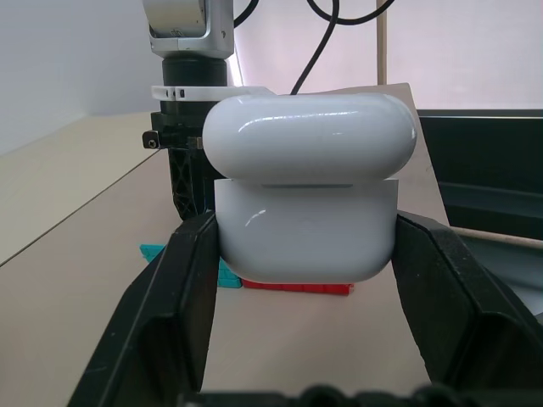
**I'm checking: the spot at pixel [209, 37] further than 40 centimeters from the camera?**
No

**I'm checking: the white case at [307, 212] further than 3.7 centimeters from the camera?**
Yes

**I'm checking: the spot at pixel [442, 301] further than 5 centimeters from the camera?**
Yes

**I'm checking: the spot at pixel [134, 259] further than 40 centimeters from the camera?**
No

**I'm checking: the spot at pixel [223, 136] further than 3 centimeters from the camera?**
Yes

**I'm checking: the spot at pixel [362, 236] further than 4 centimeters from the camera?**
Yes

